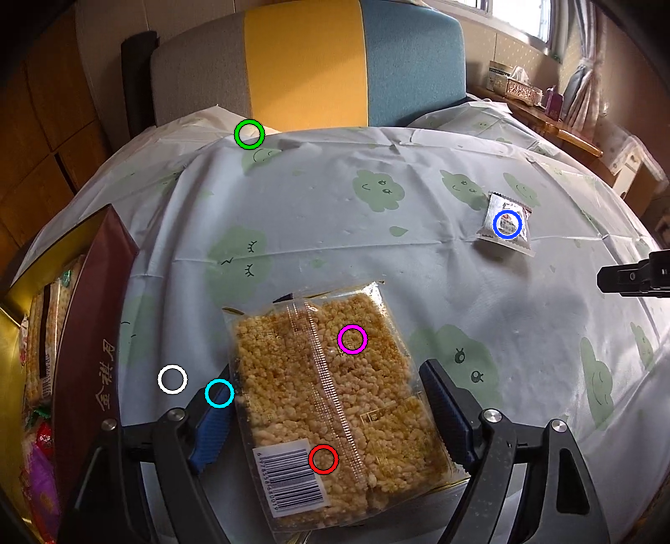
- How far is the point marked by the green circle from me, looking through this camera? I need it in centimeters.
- 55.7 centimetres
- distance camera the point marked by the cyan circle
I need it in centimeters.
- 8.4 centimetres
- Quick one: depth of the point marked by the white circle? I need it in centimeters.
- 11.1 centimetres
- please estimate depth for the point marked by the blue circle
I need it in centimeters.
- 17.3 centimetres
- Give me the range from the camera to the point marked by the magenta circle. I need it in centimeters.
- 10.7 centimetres
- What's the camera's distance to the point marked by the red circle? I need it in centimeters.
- 7.4 centimetres
